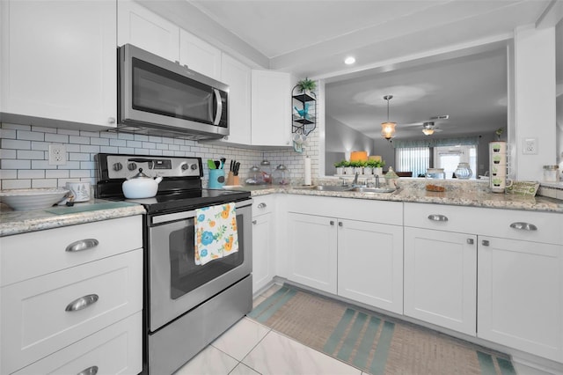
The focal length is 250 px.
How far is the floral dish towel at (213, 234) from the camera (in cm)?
153.9
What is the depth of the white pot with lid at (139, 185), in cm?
149.2
